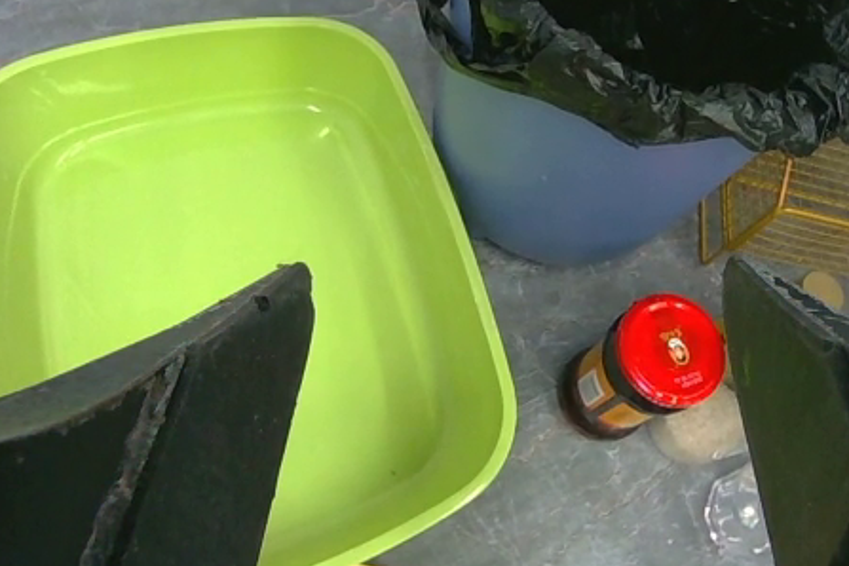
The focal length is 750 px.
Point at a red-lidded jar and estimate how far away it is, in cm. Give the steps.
Position in the image: (660, 359)
Endpoints: (608, 332), (677, 410)
Span in pixels = sqrt((677 - 608)^2 + (410 - 332)^2) = 104 px
Real span: about 5.8 cm
Distance = focal length * real span / span in pixels = 750 * 5.8 / 104 = 41.8 cm
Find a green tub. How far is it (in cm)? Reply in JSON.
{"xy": [141, 173], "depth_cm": 53.1}
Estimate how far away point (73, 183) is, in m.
0.52
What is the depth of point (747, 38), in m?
0.51
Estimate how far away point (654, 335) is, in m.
0.43
